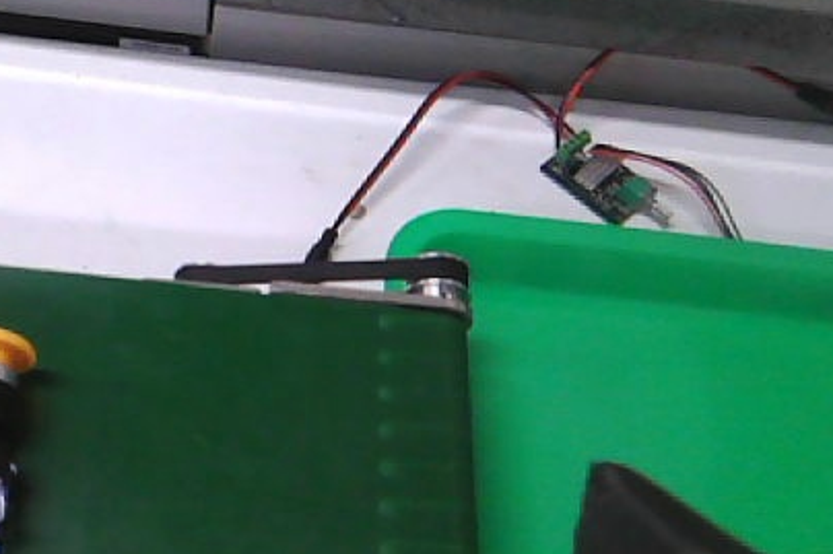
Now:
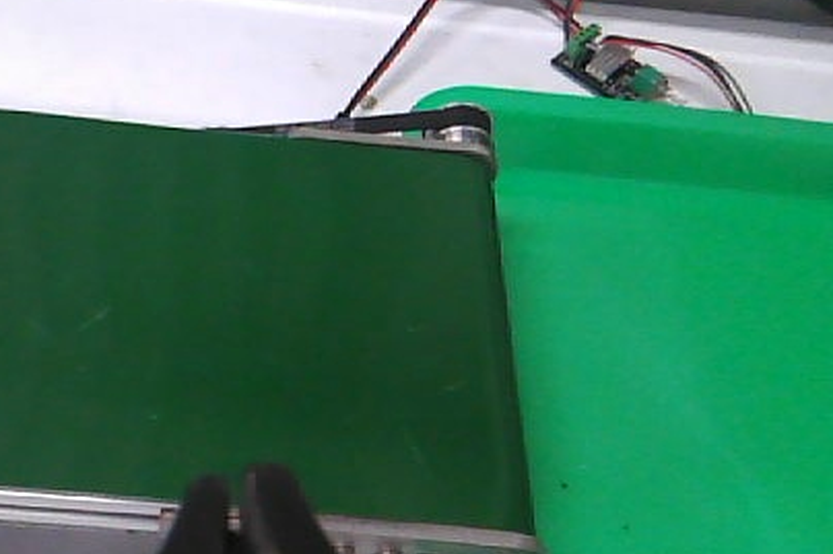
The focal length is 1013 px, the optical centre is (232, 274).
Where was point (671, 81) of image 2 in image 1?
[659, 191]
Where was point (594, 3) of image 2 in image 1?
[592, 99]
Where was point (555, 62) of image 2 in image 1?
[545, 168]
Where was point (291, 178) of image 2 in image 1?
[272, 335]
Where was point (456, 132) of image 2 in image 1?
[434, 285]
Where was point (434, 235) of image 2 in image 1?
[407, 398]
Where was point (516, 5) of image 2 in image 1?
[511, 105]
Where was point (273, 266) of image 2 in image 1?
[250, 432]
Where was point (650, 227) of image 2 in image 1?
[629, 351]
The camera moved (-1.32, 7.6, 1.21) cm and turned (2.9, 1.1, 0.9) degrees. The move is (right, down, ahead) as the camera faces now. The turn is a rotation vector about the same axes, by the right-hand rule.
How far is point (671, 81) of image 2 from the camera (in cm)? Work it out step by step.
In image 1: (659, 191)
Lens distortion: small
Without the rotation = (659, 191) rotated by (-2.9, -1.1, -0.9) degrees = (634, 236)
Parallax in y = 236 − 81 = 155 px
Pixels from centre = 236 − 274 = -38 px
Depth = (focal length × move down − pixels from centre × move ahead) ÷ parallax = (1013 × 7.6 − (-38) × 1.21) ÷ 155 = (7698.8 − (-45.98)) ÷ 155 = 7744.78 ÷ 155 = 50.0 cm
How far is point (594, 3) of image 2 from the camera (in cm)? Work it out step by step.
In image 1: (592, 99)
Lens distortion: small
Without the rotation = (592, 99) rotated by (-2.9, -1.1, -0.9) degrees = (565, 147)
Parallax in y = 147 − 3 = 144 px
Pixels from centre = 147 − 274 = -127 px
Depth = (focal length × move down − pixels from centre × move ahead) ÷ parallax = (1013 × 7.6 − (-127) × 1.21) ÷ 144 = (7698.8 − (-153.67)) ÷ 144 = 7852.47 ÷ 144 = 54.5 cm
